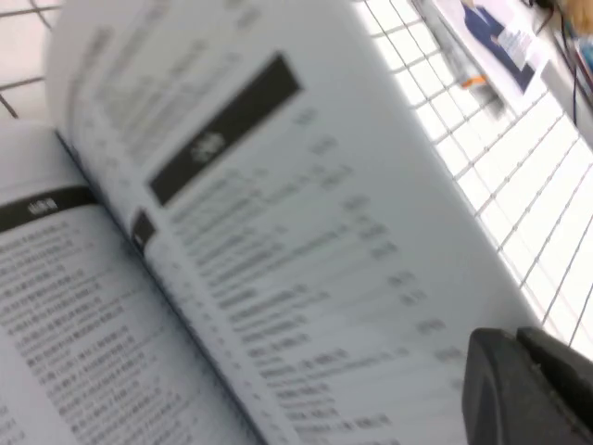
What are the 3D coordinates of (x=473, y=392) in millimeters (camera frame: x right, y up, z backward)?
(33, -32, -105)

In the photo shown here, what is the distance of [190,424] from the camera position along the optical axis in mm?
279

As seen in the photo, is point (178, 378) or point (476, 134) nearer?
point (178, 378)

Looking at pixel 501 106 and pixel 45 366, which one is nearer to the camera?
pixel 45 366

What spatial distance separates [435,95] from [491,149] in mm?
92

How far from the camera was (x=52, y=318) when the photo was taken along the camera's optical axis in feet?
0.85

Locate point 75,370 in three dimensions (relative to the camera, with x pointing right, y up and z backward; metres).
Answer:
(-0.102, -0.067, -0.256)

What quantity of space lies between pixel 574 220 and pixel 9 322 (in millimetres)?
645

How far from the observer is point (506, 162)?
63.8 cm

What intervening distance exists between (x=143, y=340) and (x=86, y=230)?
0.06 metres

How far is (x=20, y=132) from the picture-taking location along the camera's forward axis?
11.27 inches

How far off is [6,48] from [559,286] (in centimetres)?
54.3

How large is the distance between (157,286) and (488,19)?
65.4cm

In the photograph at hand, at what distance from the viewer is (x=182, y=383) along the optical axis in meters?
0.28

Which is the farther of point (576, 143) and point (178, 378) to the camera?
point (576, 143)

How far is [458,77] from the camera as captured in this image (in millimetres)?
651

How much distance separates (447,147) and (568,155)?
29.6cm

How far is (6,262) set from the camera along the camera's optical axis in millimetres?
256

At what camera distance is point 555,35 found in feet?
3.13

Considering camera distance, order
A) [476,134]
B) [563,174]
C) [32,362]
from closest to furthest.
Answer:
[32,362] → [476,134] → [563,174]

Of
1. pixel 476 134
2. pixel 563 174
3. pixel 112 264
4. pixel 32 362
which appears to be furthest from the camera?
pixel 563 174

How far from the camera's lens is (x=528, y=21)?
2.932 ft

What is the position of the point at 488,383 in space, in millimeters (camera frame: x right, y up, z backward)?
(33, -27, -95)
